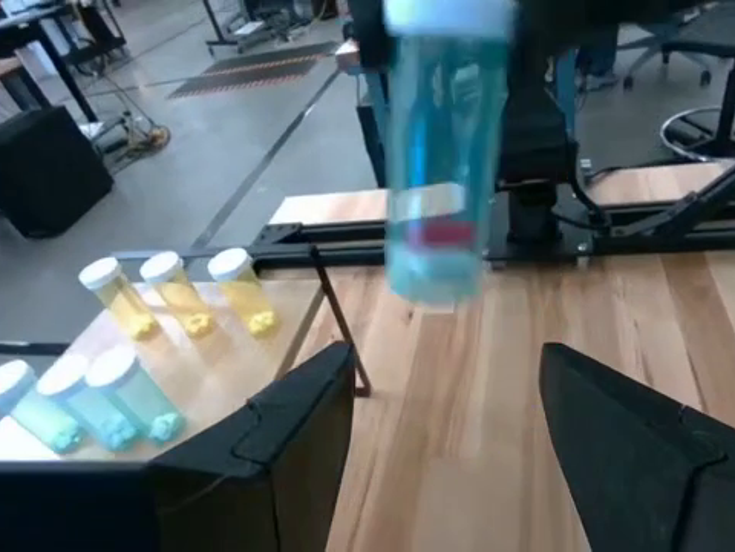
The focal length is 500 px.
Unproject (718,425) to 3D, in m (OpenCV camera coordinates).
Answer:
(0.050, 0.021, 0.065)

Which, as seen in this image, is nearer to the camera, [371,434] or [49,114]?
[371,434]

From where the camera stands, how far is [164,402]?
30.4 cm

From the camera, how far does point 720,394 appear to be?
14.77 inches

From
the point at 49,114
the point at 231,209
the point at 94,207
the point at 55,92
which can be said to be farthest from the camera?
the point at 55,92

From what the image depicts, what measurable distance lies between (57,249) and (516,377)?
303.5 centimetres

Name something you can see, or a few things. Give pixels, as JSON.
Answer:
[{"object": "blue bottle", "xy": [446, 146]}]

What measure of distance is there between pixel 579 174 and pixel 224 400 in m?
0.532

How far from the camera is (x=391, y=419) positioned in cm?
44.8

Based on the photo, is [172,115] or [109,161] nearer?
[109,161]

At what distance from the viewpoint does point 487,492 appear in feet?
1.220

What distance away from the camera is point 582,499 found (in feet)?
0.274

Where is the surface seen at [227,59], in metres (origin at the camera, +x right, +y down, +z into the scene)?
(-1.437, -2.250, 5.294)

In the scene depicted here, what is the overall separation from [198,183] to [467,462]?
9.781 feet

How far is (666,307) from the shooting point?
457 millimetres

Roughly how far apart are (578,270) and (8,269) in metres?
3.140

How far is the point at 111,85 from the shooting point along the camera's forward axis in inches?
179.45

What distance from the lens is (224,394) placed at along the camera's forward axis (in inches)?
12.80
